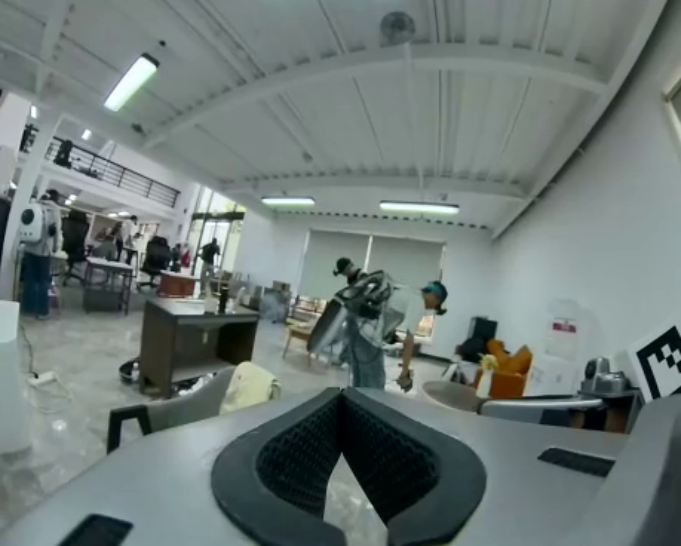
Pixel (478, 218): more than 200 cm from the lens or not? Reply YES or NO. YES.
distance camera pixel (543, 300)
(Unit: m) I'd estimate 2.060 m.
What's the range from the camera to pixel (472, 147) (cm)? Approximately 212.9 cm.
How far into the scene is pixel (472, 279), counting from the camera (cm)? I'd say 422.1 cm.
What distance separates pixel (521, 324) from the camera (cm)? Around 252.3 cm.
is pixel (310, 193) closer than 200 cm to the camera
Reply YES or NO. NO.
